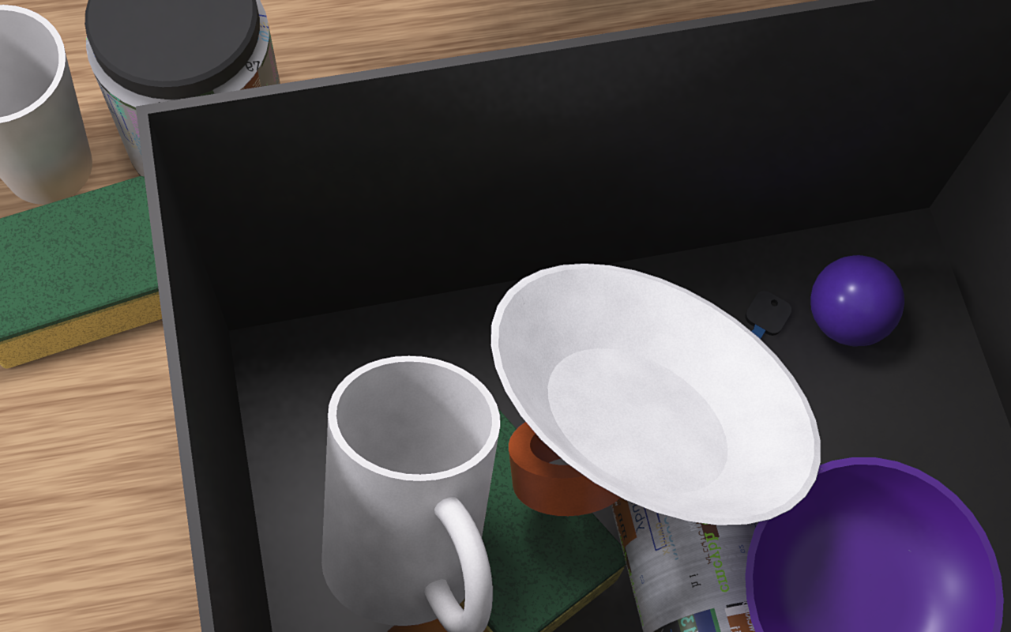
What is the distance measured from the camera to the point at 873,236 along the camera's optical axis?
767 mm

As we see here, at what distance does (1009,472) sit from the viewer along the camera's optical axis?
716 millimetres

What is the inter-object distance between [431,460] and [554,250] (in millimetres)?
179

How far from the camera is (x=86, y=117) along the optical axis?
0.78 m

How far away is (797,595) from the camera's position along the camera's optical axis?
1.850ft

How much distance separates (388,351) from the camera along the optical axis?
728 mm

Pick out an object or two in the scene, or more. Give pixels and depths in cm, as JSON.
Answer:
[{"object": "mug", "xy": [410, 515], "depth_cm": 51.3}, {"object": "ball", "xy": [857, 300], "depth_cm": 70.2}]

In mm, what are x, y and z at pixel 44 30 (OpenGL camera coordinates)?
(-229, 142, -687)

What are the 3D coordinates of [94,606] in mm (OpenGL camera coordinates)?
(-200, -141, -673)

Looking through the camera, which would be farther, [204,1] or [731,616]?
[204,1]

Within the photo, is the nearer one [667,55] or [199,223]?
[667,55]

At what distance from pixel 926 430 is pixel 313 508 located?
1.049 ft

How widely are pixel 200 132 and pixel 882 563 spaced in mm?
328

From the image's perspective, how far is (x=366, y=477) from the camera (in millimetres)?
505

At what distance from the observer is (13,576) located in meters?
0.68

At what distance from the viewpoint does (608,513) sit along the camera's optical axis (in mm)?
699

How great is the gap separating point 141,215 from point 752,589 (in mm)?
368

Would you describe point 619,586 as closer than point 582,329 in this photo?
No
